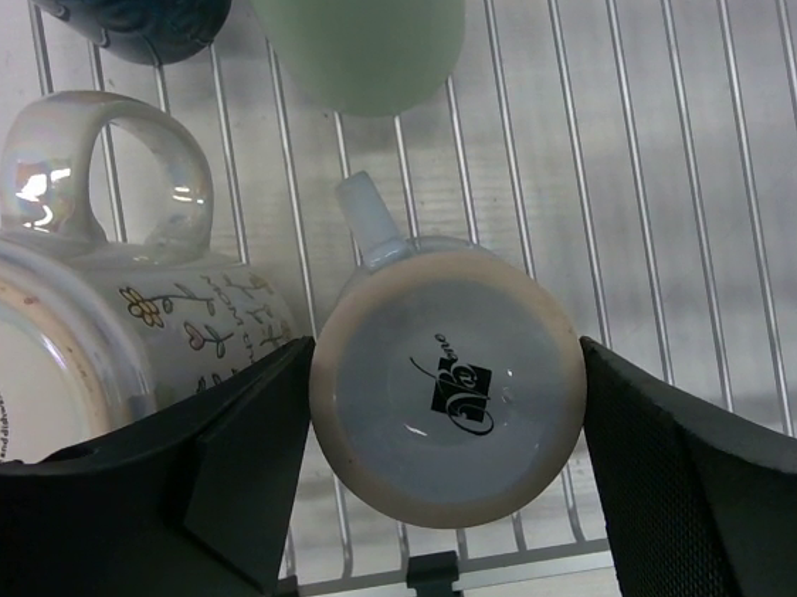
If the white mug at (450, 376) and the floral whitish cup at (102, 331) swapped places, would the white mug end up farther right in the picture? no
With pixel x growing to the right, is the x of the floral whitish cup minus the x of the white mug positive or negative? negative
